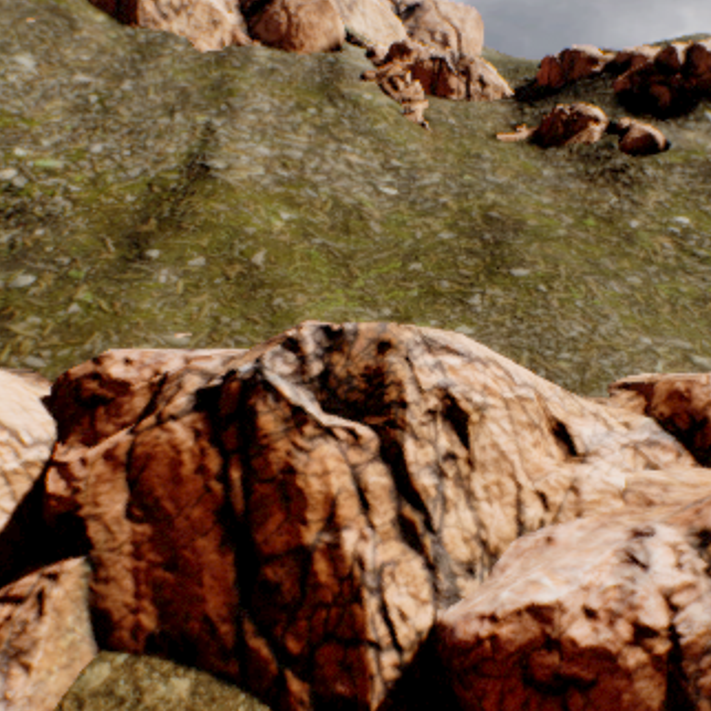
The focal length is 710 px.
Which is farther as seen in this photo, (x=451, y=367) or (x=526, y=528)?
(x=451, y=367)

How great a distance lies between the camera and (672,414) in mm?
26642

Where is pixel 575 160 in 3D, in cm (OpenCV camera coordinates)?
(1798, -1580, 5564)

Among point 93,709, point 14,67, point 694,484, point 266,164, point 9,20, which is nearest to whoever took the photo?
point 93,709

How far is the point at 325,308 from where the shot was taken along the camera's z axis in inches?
1488

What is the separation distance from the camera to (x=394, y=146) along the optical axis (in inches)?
2271

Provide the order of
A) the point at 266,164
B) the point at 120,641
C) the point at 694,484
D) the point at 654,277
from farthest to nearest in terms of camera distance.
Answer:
1. the point at 266,164
2. the point at 654,277
3. the point at 694,484
4. the point at 120,641

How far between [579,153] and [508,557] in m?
43.8

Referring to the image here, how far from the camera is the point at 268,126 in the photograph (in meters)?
57.2

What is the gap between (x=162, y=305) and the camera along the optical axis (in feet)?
124

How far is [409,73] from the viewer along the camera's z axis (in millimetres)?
65855

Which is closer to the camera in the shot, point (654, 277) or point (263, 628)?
point (263, 628)

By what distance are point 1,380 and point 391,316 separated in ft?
59.1

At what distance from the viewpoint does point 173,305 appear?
38.0 meters

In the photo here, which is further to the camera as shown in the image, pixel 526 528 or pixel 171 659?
pixel 526 528

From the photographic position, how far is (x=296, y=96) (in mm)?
62366

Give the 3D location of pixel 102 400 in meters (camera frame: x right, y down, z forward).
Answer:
(-8.66, 1.61, 26.18)

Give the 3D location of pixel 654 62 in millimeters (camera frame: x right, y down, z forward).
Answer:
(26893, -26124, 60701)

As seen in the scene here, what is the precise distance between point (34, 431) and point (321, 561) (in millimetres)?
11794

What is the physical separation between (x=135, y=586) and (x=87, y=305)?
64.4ft

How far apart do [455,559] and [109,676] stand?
33.3ft

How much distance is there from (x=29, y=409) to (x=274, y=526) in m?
11.0

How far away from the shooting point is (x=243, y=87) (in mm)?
62633
